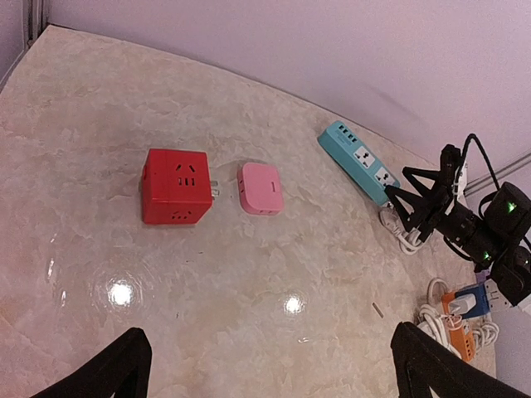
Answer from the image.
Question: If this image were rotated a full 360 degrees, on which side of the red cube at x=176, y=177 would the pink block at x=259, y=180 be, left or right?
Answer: right

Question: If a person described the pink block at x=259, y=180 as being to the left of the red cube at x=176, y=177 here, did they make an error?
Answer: yes

